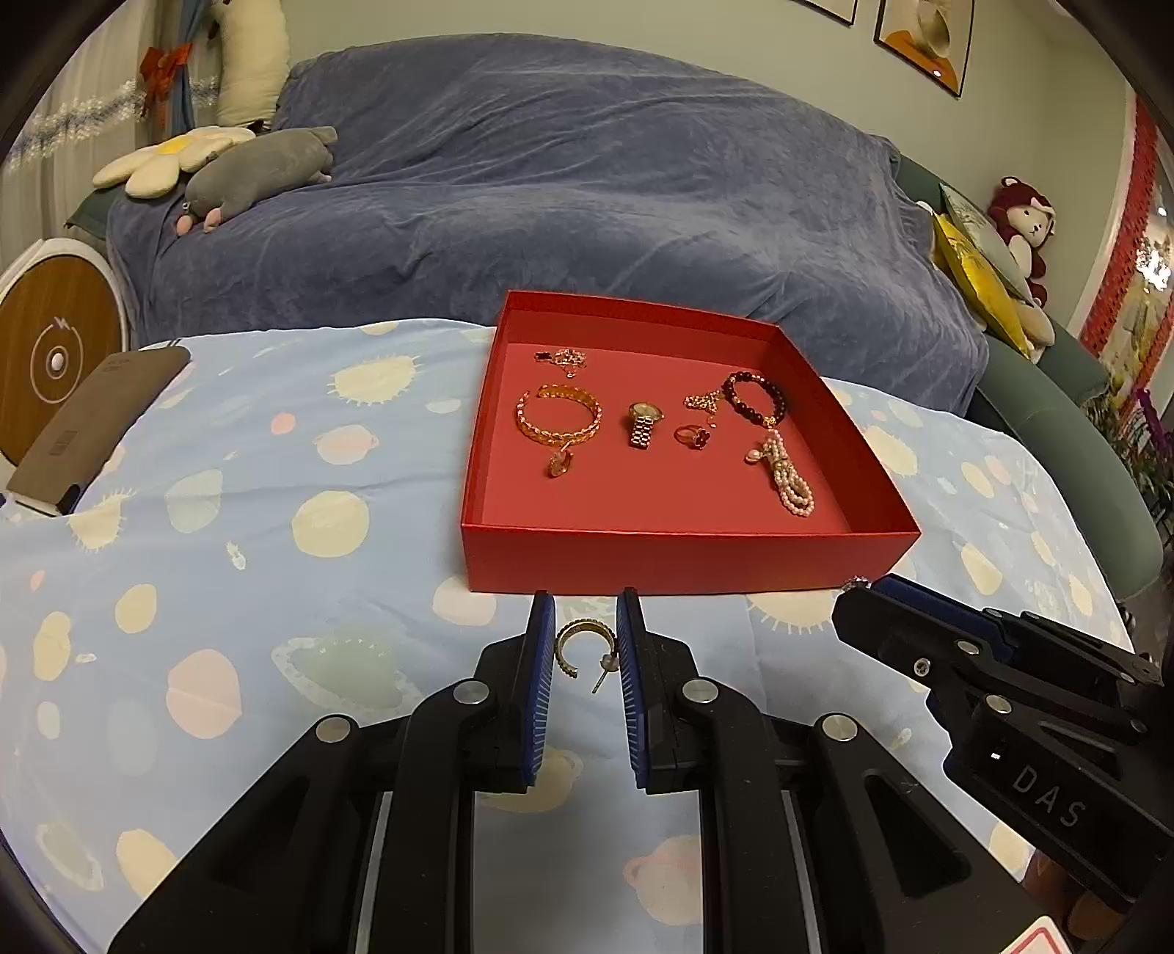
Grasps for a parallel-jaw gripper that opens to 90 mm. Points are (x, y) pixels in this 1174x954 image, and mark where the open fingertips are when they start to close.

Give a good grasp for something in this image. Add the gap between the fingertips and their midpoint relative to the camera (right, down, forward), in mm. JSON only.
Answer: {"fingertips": [[737, 470], [801, 466]], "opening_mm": 57, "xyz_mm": [123, -17, 292]}

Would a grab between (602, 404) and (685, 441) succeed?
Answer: Yes

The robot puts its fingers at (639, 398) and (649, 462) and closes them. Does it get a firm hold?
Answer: Yes

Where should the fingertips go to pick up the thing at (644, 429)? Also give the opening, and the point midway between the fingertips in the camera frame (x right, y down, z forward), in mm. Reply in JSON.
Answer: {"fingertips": [[613, 411], [668, 440]], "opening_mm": 43, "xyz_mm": [34, -46, 302]}

